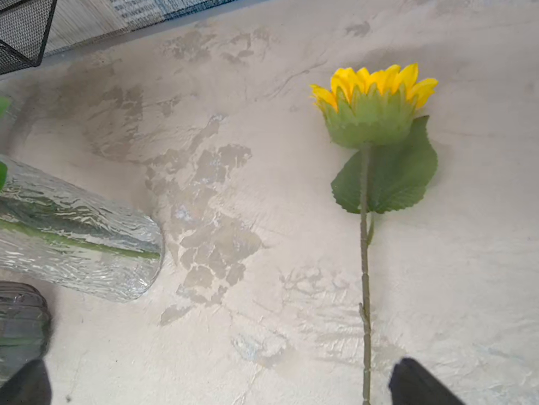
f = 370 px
Prompt: Length of the small sunflower at pixel 370,105 (longest side)? Use cm. Tell me briefly.
Response: The actual length of the small sunflower at pixel 370,105 is close to 7.5 centimetres.

